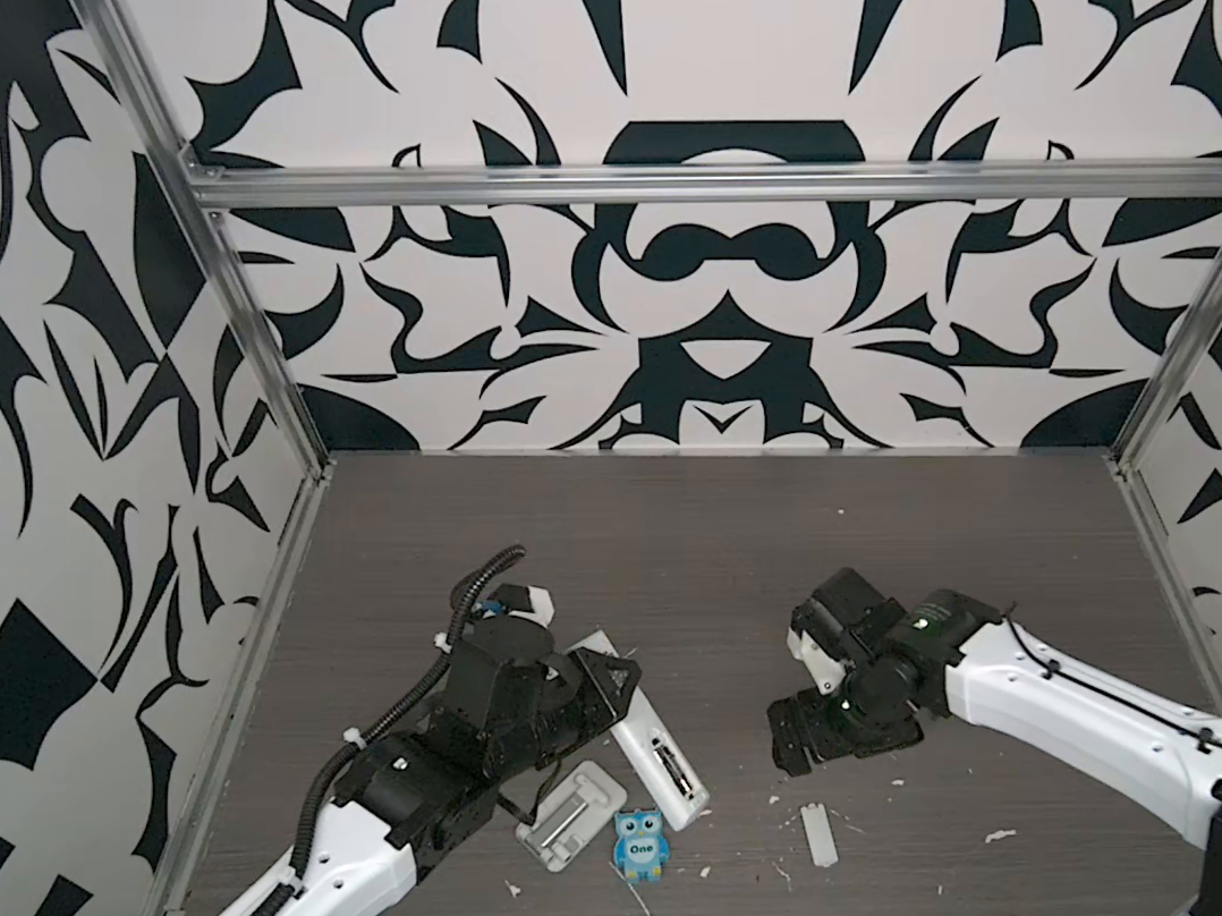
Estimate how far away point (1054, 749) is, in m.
0.547
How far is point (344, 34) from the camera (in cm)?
84.6
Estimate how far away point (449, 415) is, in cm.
122.3
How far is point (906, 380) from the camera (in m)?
1.181
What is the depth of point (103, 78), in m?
0.844
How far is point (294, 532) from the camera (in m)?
1.215
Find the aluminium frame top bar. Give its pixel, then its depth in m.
(203, 183), 0.936 m
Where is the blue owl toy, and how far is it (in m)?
(642, 847), 0.857 m
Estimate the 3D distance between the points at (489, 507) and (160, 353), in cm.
43.7
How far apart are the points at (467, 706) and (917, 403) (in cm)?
85.6
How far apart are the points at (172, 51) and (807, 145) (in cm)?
65.5
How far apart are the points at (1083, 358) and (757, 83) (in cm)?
57.4
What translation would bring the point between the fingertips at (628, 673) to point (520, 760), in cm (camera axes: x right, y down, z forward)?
-6.7, 3.8, -15.9
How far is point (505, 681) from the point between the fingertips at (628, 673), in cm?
21.6
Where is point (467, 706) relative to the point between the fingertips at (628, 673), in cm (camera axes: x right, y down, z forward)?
-9.3, -1.0, -21.0
